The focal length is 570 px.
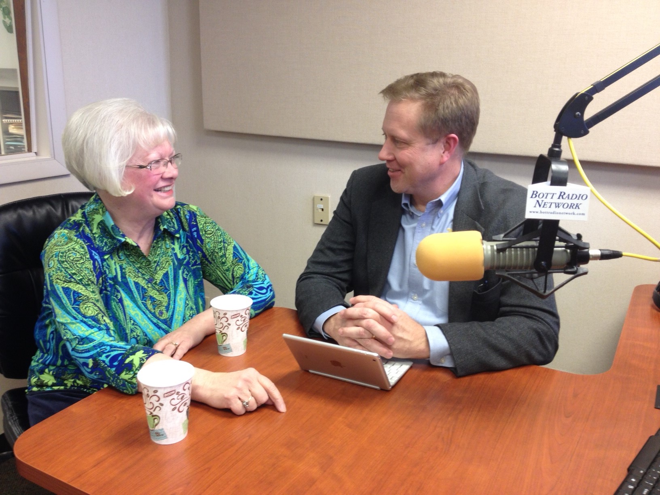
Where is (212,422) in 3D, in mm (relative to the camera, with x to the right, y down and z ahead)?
(-211, 314, 1023)

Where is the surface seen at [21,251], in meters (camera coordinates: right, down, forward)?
(-0.81, 0.01, 1.50)

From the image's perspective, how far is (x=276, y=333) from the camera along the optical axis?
4.62ft

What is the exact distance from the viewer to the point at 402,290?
1.59 metres

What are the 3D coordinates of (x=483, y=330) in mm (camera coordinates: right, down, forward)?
(337, 182, 1250)

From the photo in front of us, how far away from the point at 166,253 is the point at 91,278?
233mm

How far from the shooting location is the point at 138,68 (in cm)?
260

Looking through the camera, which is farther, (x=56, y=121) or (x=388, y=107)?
(x=56, y=121)

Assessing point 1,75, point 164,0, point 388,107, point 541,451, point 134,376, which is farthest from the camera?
point 164,0

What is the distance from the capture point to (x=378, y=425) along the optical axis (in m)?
1.01

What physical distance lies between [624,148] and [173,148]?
4.77 ft

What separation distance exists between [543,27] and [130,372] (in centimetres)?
168

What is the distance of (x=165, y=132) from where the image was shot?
1.51m

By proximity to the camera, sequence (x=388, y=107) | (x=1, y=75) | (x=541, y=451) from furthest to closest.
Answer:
1. (x=1, y=75)
2. (x=388, y=107)
3. (x=541, y=451)

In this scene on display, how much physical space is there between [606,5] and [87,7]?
193 centimetres

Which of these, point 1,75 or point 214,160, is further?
point 214,160

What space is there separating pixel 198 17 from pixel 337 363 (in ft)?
6.89

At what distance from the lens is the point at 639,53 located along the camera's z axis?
1.80 metres

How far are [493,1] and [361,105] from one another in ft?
2.02

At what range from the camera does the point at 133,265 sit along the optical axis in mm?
1448

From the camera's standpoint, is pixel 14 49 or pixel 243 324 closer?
pixel 243 324

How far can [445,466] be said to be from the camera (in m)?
0.91

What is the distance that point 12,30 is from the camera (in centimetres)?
202
